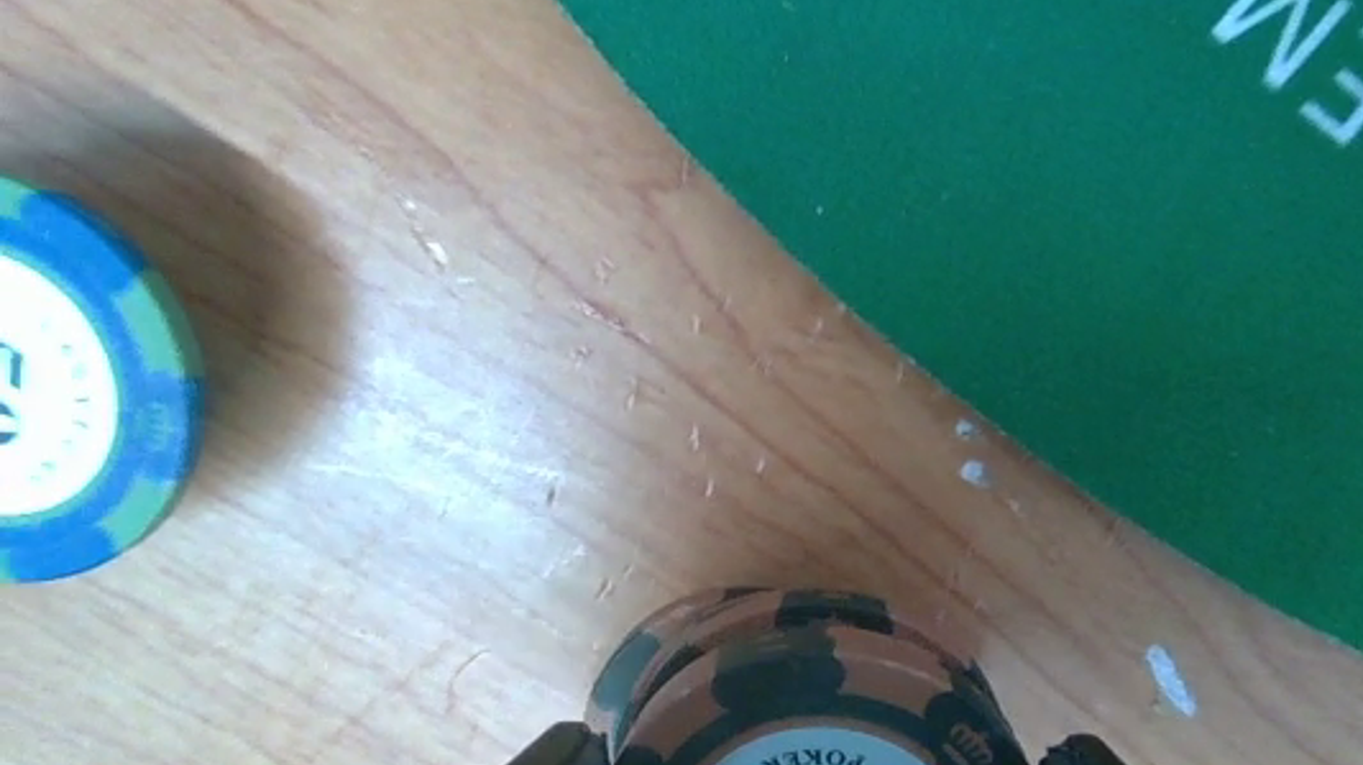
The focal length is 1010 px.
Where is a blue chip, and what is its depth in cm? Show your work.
Position in the image: (98, 351)
Edges: (102, 221), (102, 564)
Size in pixels = 564 - 221 = 343 px
Actual size: about 3.3 cm
Depth = focal length * actual size / size in pixels = 1010 * 3.3 / 343 = 9.7 cm
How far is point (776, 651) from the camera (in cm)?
8.5
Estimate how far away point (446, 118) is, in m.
0.102
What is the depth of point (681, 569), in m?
0.115
